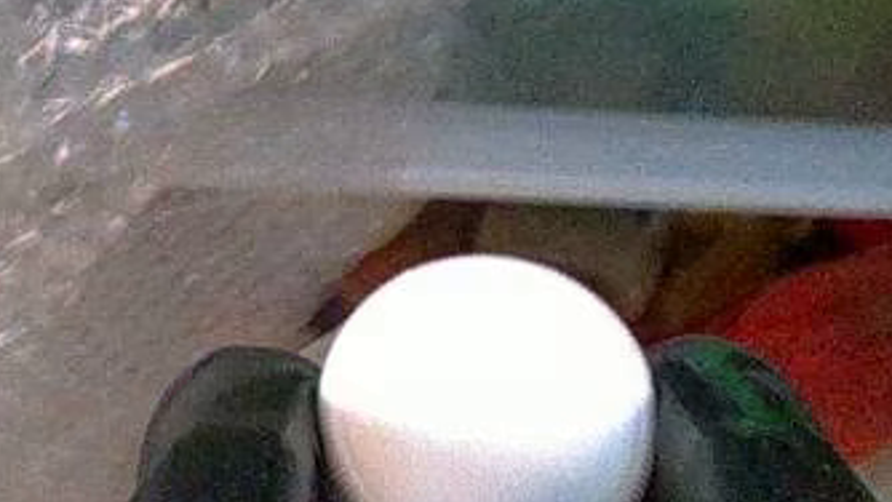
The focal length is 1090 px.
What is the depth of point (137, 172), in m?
0.195
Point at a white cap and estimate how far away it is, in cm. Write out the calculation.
Position in the image: (482, 383)
Edge pixels: (321, 429), (650, 429)
Apparent size = 650 - 321 = 329 px
True size: about 2.7 cm
Distance = focal length * true size / apparent size = 1090 * 2.7 / 329 = 8.9 cm
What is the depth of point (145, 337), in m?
0.233
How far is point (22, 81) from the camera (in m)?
0.168
